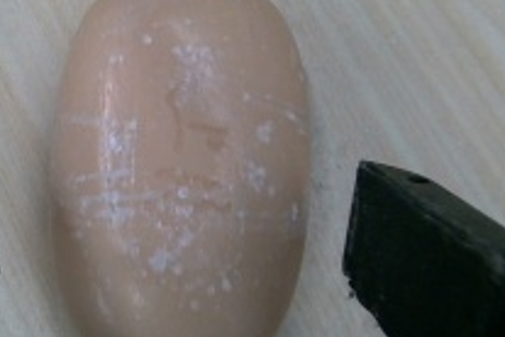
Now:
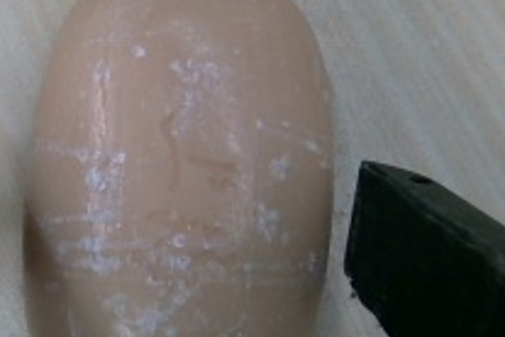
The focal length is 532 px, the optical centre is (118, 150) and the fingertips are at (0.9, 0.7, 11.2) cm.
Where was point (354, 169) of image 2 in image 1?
[338, 155]
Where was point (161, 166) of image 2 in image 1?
[167, 131]
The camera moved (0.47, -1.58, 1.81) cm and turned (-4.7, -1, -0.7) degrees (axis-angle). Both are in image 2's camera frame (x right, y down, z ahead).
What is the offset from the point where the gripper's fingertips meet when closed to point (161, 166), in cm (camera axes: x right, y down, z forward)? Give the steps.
Match in image 1: (167, 131)
Lens distortion: small
Without the rotation = (167, 131) rotated by (4.7, 1, 0.7) degrees = (177, 88)
Shift in y = 88 - 166 = -78 px
Pixels from centre = 88 - 150 = -62 px
Depth = (focal length × move down - pixels from centre × move ahead) / shift = (532 × (-1.58) - (-62) × 1.81) / (-78) = (-840.56 - (-112.22)) / (-78) = -728.34 / (-78) = 9.3 cm
Right of the camera = (x - centre x) × depth / focal length = (161 - 118) × 9.3 / 532 = 0.8 cm
Down from the camera = (y - centre y) × depth / focal length = (166 - 150) × 9.3 / 532 = 0.3 cm
From the fingertips = (right, down, depth) - fingertips = (0.8, 0.3, 9.3) - (0.9, 0.7, 11.2) = (-0.1, -0.4, -1.9) cm
Would closing now pinch that exact spot? yes
